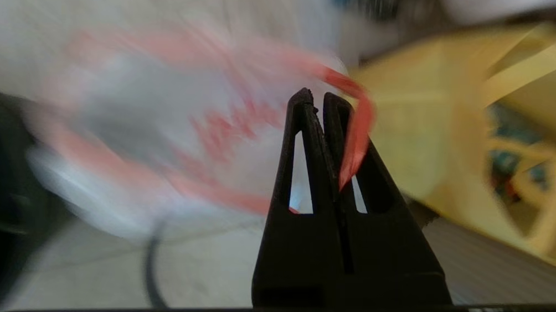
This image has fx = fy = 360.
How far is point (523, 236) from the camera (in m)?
0.34
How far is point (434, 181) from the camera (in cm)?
47.5
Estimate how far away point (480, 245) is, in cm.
44.5
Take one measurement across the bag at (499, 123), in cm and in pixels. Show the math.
Real span ≈ 23.3 cm
Opposite edges: (470, 31), (543, 259)
Span in pixels = √((543 − 470)² + (259 − 31)²) = 239 px
